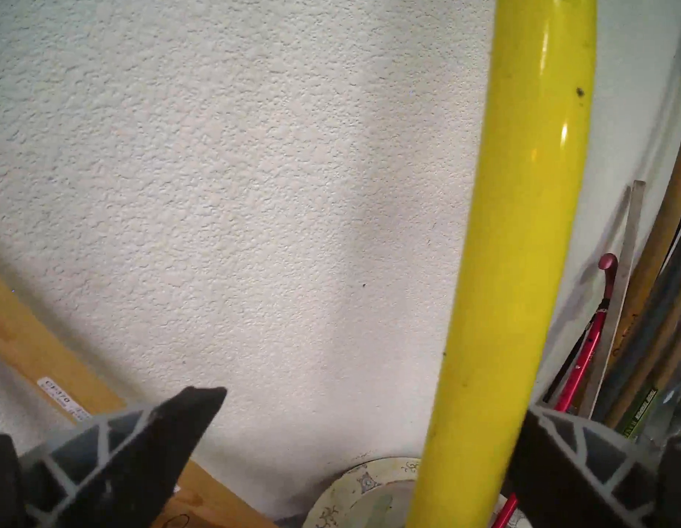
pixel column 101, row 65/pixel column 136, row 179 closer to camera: pixel column 101, row 65
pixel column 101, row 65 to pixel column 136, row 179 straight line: 63 millimeters
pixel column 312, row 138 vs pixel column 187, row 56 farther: pixel column 312, row 138
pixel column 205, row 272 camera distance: 247 millimeters
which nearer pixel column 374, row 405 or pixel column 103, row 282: pixel column 103, row 282
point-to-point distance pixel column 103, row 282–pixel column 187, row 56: 144 millimeters
